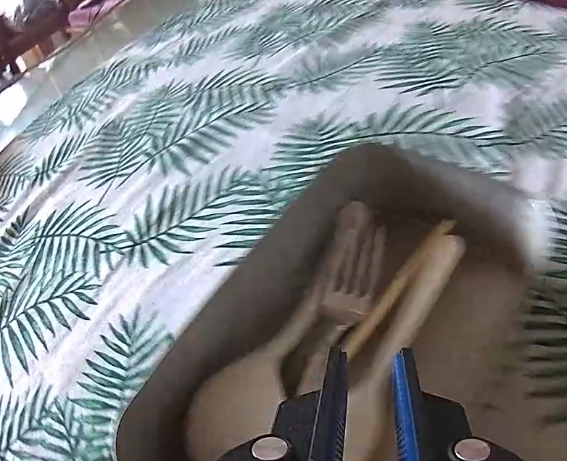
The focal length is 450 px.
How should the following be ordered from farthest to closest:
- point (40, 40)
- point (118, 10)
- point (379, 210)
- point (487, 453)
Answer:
1. point (40, 40)
2. point (118, 10)
3. point (379, 210)
4. point (487, 453)

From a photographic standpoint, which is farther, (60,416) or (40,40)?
(40,40)

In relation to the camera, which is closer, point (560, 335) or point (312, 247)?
point (560, 335)

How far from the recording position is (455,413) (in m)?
0.087

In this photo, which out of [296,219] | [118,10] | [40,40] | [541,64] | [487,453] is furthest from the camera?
[40,40]

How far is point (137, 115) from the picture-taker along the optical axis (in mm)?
438

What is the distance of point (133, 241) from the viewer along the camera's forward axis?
314 millimetres

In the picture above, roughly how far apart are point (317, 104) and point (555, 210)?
21.1 cm

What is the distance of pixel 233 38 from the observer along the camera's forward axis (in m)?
0.509

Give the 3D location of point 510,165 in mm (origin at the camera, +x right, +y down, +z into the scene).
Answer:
(152, -46, 274)

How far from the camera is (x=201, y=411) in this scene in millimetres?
195

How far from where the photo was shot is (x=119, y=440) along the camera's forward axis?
0.162 meters

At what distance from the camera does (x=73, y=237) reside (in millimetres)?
337

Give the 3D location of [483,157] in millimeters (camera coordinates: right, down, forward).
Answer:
(137, -52, 285)

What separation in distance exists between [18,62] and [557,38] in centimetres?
164.6

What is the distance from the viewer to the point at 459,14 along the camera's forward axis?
0.441 metres

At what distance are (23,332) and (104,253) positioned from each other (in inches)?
3.49

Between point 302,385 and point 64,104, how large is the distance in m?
0.499

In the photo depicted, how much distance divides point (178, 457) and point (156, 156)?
26.0 centimetres

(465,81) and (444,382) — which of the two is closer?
(444,382)

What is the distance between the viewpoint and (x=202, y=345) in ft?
0.642

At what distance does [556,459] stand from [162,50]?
591 mm

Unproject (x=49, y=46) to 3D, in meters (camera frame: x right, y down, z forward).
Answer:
(-0.956, -0.717, 1.493)
